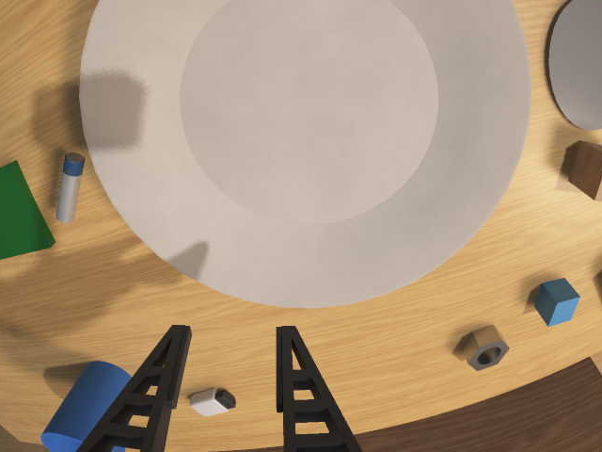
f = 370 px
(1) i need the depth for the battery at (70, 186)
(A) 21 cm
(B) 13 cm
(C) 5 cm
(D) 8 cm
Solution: A
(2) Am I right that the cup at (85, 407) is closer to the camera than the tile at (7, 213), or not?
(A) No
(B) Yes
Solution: A
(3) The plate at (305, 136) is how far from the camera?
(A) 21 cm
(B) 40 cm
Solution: A
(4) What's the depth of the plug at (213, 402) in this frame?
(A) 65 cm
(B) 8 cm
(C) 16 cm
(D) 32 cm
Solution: D
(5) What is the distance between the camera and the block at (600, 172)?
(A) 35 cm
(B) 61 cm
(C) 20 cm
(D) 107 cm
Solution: C
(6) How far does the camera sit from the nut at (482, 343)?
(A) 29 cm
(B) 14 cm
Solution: A
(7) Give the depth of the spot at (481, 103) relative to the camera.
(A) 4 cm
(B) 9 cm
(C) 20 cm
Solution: C
